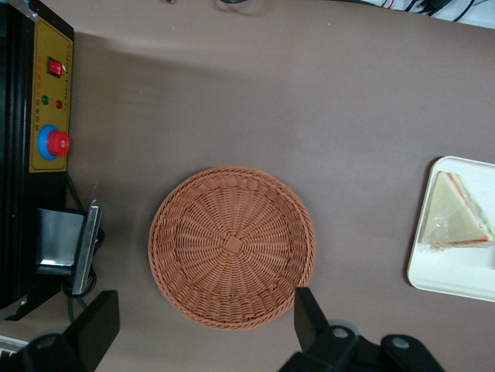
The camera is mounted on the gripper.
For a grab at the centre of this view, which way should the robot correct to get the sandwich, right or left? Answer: Right
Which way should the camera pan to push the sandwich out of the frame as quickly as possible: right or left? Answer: Left
